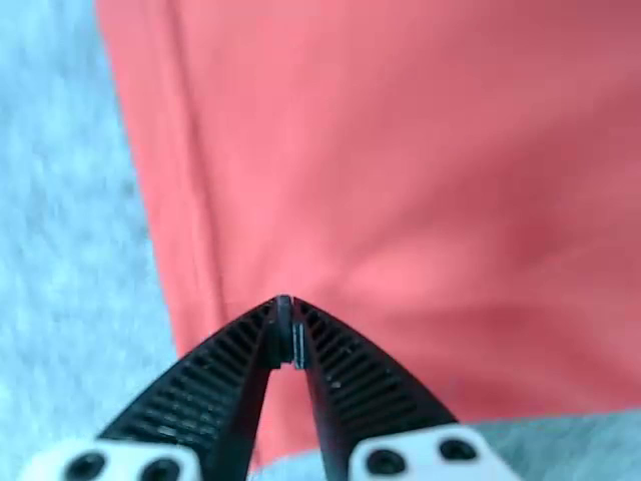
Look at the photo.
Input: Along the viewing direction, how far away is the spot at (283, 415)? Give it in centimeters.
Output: 19 cm.
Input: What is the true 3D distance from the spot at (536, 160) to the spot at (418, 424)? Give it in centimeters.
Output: 10 cm.
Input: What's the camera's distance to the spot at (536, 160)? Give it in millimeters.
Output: 140 mm.
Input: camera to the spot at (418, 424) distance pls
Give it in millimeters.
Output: 82 mm.
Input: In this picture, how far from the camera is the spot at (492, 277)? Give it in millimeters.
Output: 157 mm.
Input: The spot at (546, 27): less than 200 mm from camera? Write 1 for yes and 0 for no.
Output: 1
